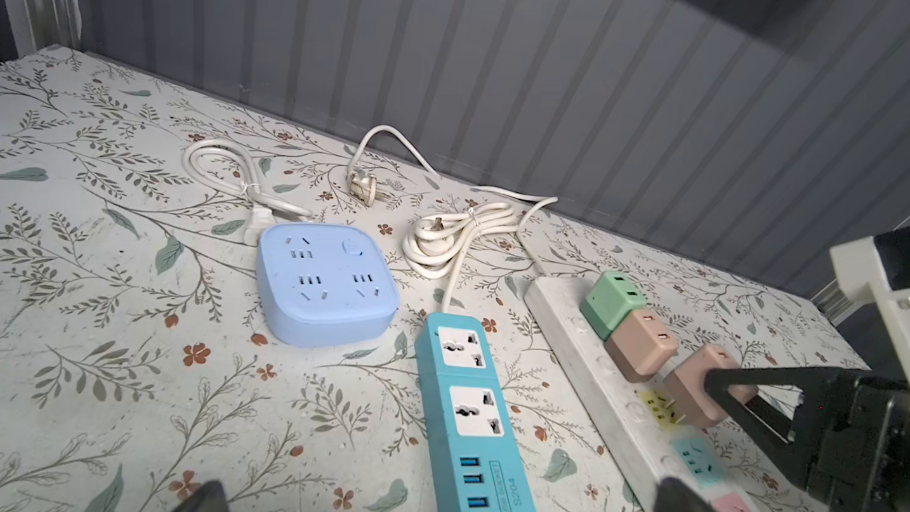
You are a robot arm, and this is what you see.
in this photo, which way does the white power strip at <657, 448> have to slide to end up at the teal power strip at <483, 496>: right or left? Left
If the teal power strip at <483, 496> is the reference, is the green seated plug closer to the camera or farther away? Farther
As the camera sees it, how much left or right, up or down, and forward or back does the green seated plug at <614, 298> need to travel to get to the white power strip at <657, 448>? Right 0.9 cm, then down 10.0 cm, then back 5.6 cm
